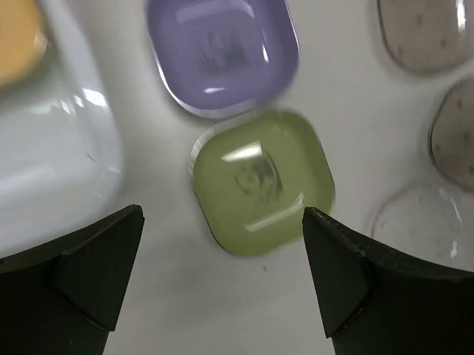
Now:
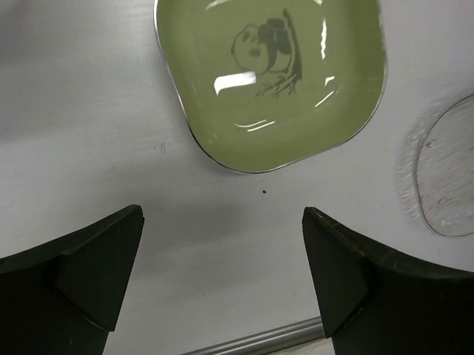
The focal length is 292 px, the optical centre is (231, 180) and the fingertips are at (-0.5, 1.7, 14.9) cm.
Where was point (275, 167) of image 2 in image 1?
[268, 251]
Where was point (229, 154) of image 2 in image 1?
[237, 246]
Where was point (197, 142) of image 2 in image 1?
[215, 239]
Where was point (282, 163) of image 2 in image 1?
[273, 249]
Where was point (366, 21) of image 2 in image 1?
[317, 153]
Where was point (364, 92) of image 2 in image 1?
[323, 196]
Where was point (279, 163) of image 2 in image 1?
[270, 248]
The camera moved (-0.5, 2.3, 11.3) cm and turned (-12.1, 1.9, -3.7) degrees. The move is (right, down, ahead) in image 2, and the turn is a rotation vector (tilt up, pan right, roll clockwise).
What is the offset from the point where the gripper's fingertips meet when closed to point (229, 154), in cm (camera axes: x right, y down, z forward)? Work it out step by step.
In image 1: (237, 246)
Lens distortion: small
With the camera's turn undone = (237, 246) rotated by (12.1, -1.9, 3.7) degrees = (225, 183)
Shift in y = 183 - 154 = 29 px
Pixels from centre = 183 - 180 = 3 px
Depth = (focal length * move down - pixels from centre * move ahead) / shift = (292 * 2.3 - 3 * 11.3) / 29 = (671.6 - 33.9) / 29 = 637.7 / 29 = 22.0 cm
Right of the camera = (x - centre x) * depth / focal length = (229 - 231) * 22.0 / 292 = -0.2 cm
Down from the camera = (y - centre y) * depth / focal length = (154 - 180) * 22.0 / 292 = -2.0 cm
Offset = (right, down, depth) - fingertips = (-0.2, -2.0, 22.0) - (-0.5, 1.7, 14.9) = (0.3, -3.7, 7.1) cm
Between the fingers? no
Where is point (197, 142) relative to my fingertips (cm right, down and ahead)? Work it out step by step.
In image 1: (215, 239)
Lens distortion: small
With the camera's turn undone = (215, 239) rotated by (12.1, -1.9, 3.7) degrees = (204, 175)
Shift in y = 175 - 142 = 33 px
Pixels from centre = 175 - 180 = -5 px
Depth = (focal length * move down - pixels from centre * move ahead) / shift = (292 * 2.3 - (-5) * 11.3) / 33 = (671.6 - (-56.5)) / 33 = 728.1 / 33 = 22.1 cm
Right of the camera = (x - centre x) * depth / focal length = (197 - 231) * 22.1 / 292 = -2.6 cm
Down from the camera = (y - centre y) * depth / focal length = (142 - 180) * 22.1 / 292 = -2.9 cm
Offset = (right, down, depth) - fingertips = (-2.6, -2.9, 22.1) - (-0.5, 1.7, 14.9) = (-2.1, -4.6, 7.2) cm
Between the fingers? no
